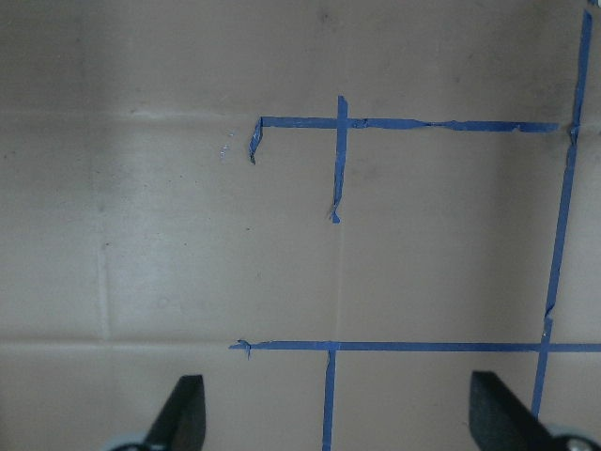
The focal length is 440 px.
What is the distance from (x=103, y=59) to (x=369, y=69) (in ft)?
0.85

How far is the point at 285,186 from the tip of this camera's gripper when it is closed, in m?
0.31

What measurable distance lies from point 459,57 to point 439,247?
193 millimetres

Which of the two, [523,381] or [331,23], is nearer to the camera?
[331,23]

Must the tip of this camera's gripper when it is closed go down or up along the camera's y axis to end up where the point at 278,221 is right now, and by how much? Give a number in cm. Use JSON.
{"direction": "up", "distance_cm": 6.2}

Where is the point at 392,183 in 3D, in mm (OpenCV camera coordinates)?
(94, -43, 454)

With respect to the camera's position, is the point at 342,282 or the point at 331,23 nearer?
the point at 331,23

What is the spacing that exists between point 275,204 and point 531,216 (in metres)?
0.27

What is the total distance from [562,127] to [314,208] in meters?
0.27

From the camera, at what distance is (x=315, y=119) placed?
0.44 metres

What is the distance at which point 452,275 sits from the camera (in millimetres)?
475

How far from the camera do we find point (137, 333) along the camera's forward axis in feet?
1.57

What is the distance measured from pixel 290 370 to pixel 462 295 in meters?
0.21

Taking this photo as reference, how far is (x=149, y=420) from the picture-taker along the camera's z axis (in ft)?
1.65

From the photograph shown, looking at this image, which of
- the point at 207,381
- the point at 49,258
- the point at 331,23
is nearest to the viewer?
the point at 331,23

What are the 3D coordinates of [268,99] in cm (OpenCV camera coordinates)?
(-3.4, -12.6, 43.4)

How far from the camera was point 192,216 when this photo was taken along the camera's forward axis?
0.46 metres

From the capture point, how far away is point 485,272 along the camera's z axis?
0.47 meters

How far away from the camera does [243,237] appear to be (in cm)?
46.1

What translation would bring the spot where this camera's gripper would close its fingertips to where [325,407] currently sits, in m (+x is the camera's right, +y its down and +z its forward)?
(0.015, 0.152, 0.343)

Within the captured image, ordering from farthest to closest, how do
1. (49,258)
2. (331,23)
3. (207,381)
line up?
(207,381)
(49,258)
(331,23)

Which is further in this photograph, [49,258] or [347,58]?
[49,258]

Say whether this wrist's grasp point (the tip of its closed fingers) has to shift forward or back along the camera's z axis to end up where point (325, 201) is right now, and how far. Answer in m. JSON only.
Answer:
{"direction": "forward", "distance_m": 0.296}

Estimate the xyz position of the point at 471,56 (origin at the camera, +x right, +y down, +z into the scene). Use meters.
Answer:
(0.167, -0.166, 0.431)

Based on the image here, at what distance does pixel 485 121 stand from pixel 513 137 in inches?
1.32

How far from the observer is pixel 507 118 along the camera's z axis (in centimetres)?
44.3

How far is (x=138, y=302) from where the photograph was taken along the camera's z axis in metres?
0.47
